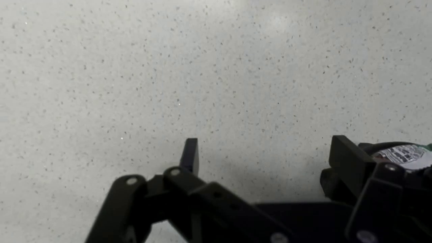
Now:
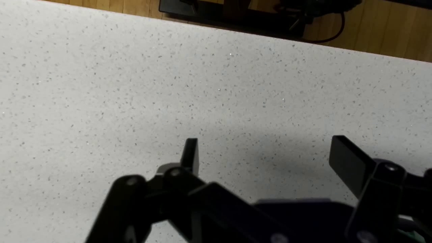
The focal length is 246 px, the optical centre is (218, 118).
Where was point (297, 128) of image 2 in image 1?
[314, 31]
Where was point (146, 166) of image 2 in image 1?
[133, 38]
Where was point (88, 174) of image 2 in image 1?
[62, 32]
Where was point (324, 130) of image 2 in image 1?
[342, 41]
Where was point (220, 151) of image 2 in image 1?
[222, 38]
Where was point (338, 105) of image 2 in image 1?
[365, 14]
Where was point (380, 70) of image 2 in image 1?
out of view
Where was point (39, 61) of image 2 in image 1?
out of view
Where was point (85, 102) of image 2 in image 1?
out of view
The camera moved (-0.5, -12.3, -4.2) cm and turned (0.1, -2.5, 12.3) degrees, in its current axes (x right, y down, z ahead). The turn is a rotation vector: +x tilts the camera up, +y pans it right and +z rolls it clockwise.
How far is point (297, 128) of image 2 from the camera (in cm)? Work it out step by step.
Match in image 1: (314, 31)
Lens distortion: small
Corrected for the turn = (314, 31) rotated by (-0.1, 2.5, -12.3) degrees = (305, 10)
Shift in y = 10 - 128 = -118 px
Pixels from centre = 10 - 118 = -108 px
Depth = (focal length × move down - pixels from centre × move ahead) / shift = (246 × (-12.3) - (-108) × (-4.2)) / (-118) = (-3025.8 - 453.6) / (-118) = -3479.4 / (-118) = 29.5 cm
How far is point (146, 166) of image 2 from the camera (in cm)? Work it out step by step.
Match in image 1: (133, 38)
Lens distortion: small
Corrected for the turn = (133, 38) rotated by (-0.1, 2.5, -12.3) degrees = (130, 58)
Shift in y = 58 - 166 = -108 px
Pixels from centre = 58 - 118 = -60 px
Depth = (focal length × move down - pixels from centre × move ahead) / shift = (246 × (-12.3) - (-60) × (-4.2)) / (-108) = (-3025.8 - 252) / (-108) = -3277.8 / (-108) = 30.4 cm
